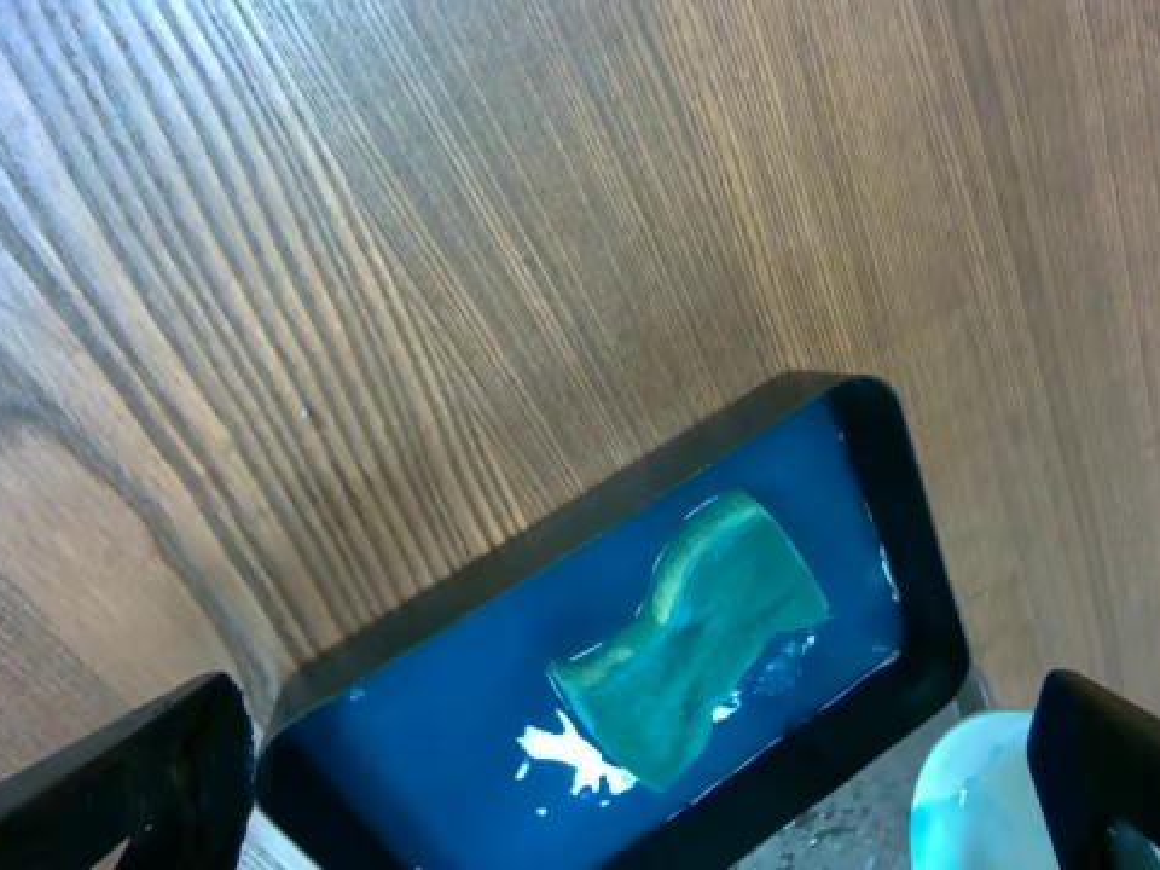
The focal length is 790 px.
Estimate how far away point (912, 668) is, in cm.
38.8
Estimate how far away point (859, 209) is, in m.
0.323
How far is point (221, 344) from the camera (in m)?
0.247
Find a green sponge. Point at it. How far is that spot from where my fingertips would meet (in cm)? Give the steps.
Where the fingertips would meet: at (634, 714), depth ~ 9.5 cm
Green sponge: at (699, 622), depth ~ 31.5 cm
Forward = object depth - fingertip depth = 31.5 - 9.5 = 22.0 cm
Right of the fingertips ~ 2.4 cm
Down from the fingertips ~ 4.1 cm
Distance = sqrt(forward**2 + right**2 + down**2) = sqrt(22.0**2 + 2.4**2 + 4.1**2) = 22.5 cm
